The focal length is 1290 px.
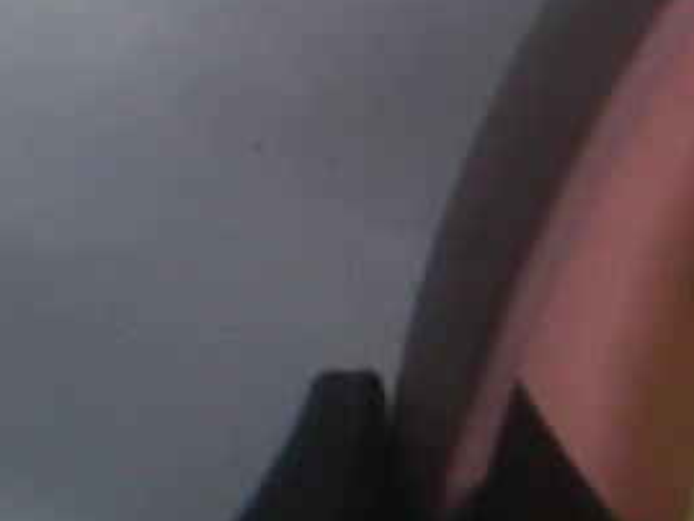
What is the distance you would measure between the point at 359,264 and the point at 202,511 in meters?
0.06

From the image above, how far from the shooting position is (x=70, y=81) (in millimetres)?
216

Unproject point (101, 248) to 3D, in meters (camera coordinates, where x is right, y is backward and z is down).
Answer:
(-0.044, -0.233, -0.002)

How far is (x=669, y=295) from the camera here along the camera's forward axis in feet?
0.39

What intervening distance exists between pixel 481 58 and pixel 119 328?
0.09 metres

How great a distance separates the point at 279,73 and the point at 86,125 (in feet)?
0.12

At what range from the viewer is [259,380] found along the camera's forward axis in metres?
0.26

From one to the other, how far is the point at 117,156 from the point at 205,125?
0.65 inches

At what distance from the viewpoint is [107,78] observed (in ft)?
0.72

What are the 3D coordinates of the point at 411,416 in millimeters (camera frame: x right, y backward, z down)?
(5, -103, 12)

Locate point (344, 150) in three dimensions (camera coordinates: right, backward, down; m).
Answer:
(-0.001, -0.248, -0.021)

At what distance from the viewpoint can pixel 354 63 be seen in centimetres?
24.0

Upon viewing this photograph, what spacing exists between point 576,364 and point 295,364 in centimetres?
15.1

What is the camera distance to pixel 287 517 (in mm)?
91

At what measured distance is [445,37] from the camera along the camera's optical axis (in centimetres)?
24.7

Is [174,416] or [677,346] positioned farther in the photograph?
[174,416]

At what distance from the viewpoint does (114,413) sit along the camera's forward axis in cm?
25.0

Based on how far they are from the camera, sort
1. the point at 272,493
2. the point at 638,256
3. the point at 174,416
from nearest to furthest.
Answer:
the point at 272,493
the point at 638,256
the point at 174,416

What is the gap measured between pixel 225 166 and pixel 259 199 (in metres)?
0.01

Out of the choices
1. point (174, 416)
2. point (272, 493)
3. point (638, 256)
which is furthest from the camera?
point (174, 416)

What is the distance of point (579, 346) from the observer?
0.386ft

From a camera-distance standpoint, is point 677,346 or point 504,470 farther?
point 677,346

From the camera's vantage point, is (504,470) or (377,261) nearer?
(504,470)
